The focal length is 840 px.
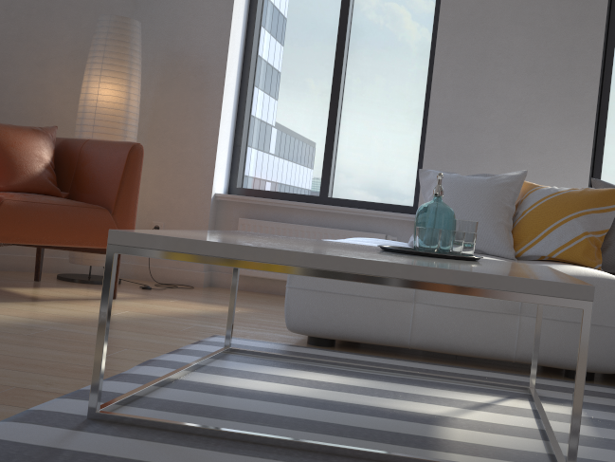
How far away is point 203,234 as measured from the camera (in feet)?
7.38

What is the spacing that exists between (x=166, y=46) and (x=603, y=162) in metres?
2.91

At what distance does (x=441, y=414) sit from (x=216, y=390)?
0.63m

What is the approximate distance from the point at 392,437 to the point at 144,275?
359cm

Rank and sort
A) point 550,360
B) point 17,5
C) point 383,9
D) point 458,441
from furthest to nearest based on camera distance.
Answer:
point 383,9
point 17,5
point 550,360
point 458,441

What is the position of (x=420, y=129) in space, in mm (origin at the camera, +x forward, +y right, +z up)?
(5564, 754, 678)

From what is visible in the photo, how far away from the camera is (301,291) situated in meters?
3.36

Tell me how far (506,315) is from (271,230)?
236 cm

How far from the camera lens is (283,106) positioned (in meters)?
5.74

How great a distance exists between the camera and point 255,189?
222 inches

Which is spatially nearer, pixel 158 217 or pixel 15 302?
pixel 15 302

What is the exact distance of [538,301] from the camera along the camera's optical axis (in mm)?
1775

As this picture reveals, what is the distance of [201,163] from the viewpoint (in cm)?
537

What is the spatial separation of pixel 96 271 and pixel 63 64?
1296 millimetres

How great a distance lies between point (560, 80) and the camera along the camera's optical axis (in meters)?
4.94

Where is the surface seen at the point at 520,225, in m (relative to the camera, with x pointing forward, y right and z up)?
(3.86, 0.99, 0.03)

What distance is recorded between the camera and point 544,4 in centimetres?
496

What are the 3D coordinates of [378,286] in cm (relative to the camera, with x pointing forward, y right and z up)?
(330, 28, -22)

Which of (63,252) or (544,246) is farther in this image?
(63,252)

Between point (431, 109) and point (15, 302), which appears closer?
point (15, 302)

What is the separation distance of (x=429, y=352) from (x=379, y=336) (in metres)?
0.38

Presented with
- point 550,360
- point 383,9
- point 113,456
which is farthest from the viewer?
point 383,9

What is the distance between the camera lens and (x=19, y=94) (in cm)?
511
